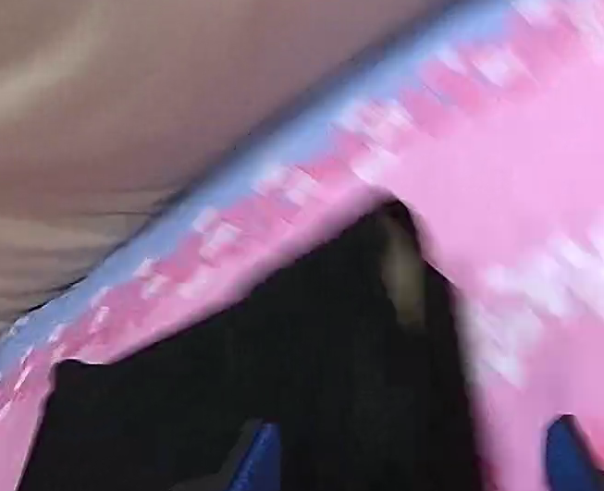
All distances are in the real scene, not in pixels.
direct distance pixel column 30, row 318–pixel column 495, row 426 = 30.3 inches.
farther object (pixel column 495, row 426 | pixel column 490, row 343) = Pixel column 490, row 343.
pixel column 585, row 300 depth value = 8.8 inches.
more remote of pixel column 548, row 301 and pixel column 30, row 318 = Pixel column 30, row 318.
viewer distance to pixel column 207, row 109 = 21.1 inches.
pixel column 52, row 104 z-depth = 19.7 inches.
